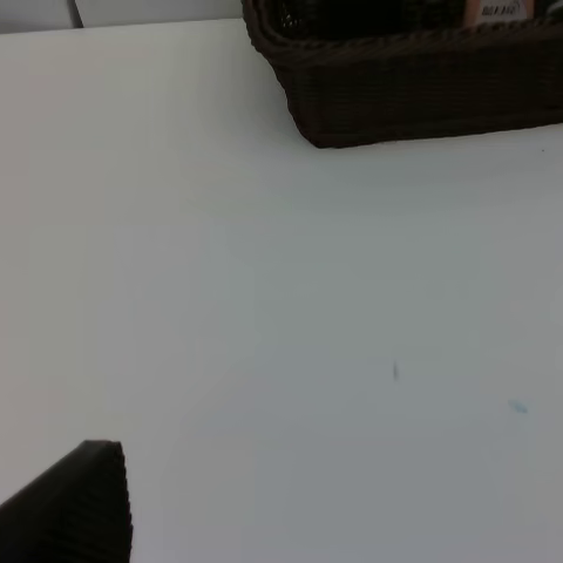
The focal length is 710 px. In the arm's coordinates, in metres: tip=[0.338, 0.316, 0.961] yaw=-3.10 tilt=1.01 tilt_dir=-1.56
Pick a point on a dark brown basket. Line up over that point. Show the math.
Dark brown basket: at (447, 81)
Going straight down, the gripper lands: below the picture
Offset right in the picture ≈ 0.084 m
Offset up in the picture ≈ 0.347 m
Picture right, in the arm's axes = (cos(yaw), sin(yaw)) = (cos(-3.10), sin(-3.10)) = (-0.999, -0.042)
Picture up, in the arm's axes = (-sin(yaw), cos(yaw)) = (0.042, -0.999)
Move = offset right · picture right + offset up · picture up = 0.084 · (-0.999, -0.042) + 0.347 · (0.042, -0.999) = (-0.069, -0.350) m
New position = tip + move = (0.338, 0.316) + (-0.069, -0.350) = (0.269, -0.034) m
Length of the move = √((-0.069)² + (-0.350)²) = 0.357 m
Already lined up (within 0.02 m)? 0.357 ≥ 0.02, so no
